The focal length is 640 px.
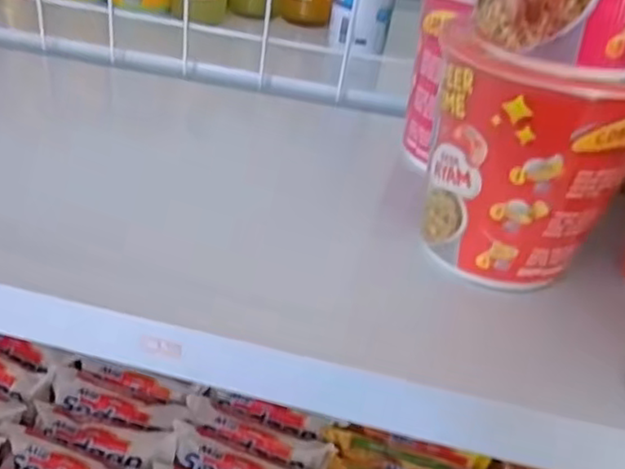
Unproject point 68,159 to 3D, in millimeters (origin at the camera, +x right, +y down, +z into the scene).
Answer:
(-264, -80, 673)

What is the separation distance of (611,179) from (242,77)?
0.327 m

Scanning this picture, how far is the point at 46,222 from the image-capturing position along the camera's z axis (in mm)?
689

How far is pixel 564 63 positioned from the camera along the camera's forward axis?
27.2 centimetres

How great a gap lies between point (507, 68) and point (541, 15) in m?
0.023

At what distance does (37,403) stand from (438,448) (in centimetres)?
40.0

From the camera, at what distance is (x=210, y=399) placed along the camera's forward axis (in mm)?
648

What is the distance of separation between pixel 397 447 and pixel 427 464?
0.031 meters

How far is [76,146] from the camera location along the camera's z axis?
2.201ft

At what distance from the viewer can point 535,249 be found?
0.323 m

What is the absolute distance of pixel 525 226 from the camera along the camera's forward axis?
31.4 centimetres

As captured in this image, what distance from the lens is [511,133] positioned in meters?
0.291

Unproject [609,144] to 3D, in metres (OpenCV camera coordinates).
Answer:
(0.119, -0.035, 0.288)

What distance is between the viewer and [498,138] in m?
0.295

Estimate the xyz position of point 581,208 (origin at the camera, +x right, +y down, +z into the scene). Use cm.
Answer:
(11.8, -1.0, 31.0)

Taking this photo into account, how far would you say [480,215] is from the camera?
0.318 m
